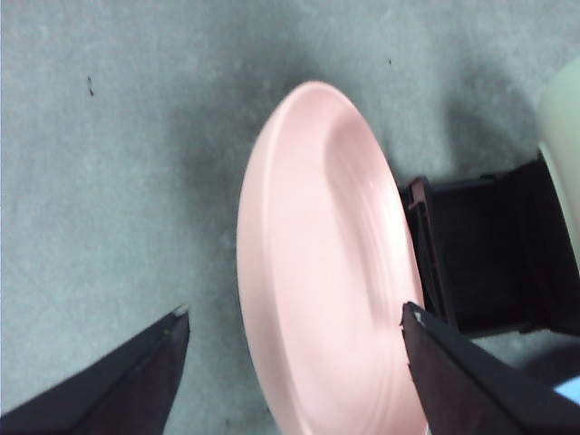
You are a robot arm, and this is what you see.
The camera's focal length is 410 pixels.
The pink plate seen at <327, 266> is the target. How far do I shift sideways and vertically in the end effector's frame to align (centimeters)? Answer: 1.6 centimeters right, 3.6 centimeters down.
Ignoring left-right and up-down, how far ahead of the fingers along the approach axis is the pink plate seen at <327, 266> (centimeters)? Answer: 10.3 centimeters.
